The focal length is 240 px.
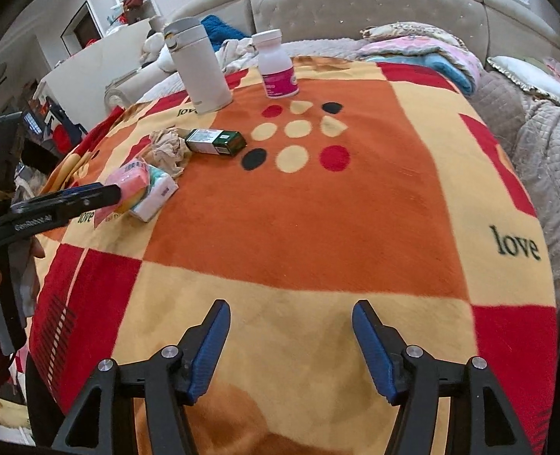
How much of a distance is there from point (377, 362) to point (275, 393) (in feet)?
0.203

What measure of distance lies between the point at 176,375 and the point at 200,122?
34.2 centimetres

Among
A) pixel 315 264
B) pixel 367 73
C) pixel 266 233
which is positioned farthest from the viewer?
pixel 367 73

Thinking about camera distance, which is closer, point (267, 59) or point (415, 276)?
point (415, 276)

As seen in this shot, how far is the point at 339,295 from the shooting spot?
128mm

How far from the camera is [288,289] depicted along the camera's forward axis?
140 mm

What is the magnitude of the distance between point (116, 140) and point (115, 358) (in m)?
0.493

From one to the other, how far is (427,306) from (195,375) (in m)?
0.118

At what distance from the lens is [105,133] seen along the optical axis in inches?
20.12

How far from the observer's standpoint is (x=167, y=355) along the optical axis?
6.9cm

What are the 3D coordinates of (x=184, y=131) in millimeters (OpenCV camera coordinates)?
(-117, -119, 257)

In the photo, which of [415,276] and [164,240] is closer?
[415,276]

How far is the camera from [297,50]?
2.883 ft

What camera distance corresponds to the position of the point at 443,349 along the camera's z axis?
0.293ft

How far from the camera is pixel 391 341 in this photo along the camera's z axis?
0.077 meters

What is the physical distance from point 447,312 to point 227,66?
4.347 ft

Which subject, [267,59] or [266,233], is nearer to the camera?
[266,233]

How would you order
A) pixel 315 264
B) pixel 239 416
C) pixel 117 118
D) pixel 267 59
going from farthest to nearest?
pixel 117 118
pixel 267 59
pixel 315 264
pixel 239 416

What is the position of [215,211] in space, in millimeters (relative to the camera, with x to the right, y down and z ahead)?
(-55, -14, 196)

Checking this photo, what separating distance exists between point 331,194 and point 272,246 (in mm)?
60

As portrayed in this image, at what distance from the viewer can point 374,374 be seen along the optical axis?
7.5cm

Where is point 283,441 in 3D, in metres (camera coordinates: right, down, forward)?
(0.001, 0.110, 0.085)

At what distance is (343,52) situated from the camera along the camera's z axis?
2.532 ft
